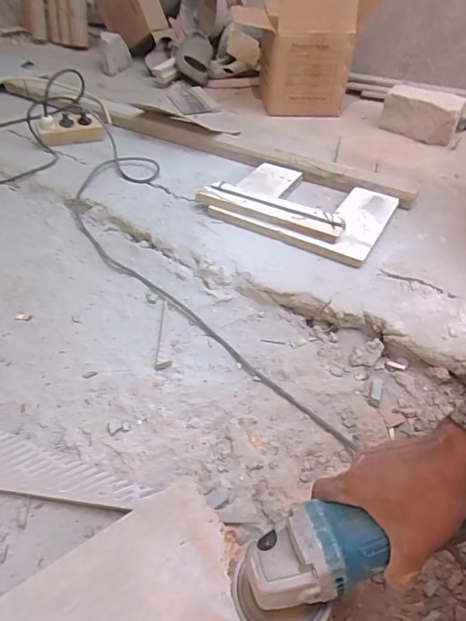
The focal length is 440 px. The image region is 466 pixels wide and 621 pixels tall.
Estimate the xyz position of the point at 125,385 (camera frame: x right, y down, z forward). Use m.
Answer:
(-0.160, 0.111, 0.651)

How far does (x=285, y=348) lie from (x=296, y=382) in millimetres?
66

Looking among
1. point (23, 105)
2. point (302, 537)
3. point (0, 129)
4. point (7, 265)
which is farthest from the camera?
point (23, 105)

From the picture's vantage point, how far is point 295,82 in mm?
1293

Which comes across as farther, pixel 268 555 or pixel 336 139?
pixel 336 139

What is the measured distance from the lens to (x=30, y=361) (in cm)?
67.7

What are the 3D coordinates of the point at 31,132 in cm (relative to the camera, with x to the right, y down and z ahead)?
(-51.5, -45.6, 112.8)

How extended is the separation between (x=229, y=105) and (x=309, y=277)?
0.892m

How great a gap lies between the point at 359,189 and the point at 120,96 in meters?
0.943

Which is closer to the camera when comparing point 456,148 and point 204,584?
point 204,584

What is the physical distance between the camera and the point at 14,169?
104.2 cm

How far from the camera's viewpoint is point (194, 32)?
167.8 centimetres

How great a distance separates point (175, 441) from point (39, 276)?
16.83 inches

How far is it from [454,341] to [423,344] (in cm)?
4.6

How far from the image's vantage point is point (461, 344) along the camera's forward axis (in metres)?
0.686

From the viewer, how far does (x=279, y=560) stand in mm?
360

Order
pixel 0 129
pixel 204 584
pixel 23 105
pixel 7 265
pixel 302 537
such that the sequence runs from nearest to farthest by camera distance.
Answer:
pixel 302 537 → pixel 204 584 → pixel 7 265 → pixel 0 129 → pixel 23 105

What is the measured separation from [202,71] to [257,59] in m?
0.253

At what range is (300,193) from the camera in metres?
0.979

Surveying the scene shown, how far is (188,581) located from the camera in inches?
16.02

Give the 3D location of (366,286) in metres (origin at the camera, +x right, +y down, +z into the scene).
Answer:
(0.229, -0.040, 0.766)

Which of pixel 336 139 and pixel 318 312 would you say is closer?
pixel 318 312

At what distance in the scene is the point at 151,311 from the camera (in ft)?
2.487
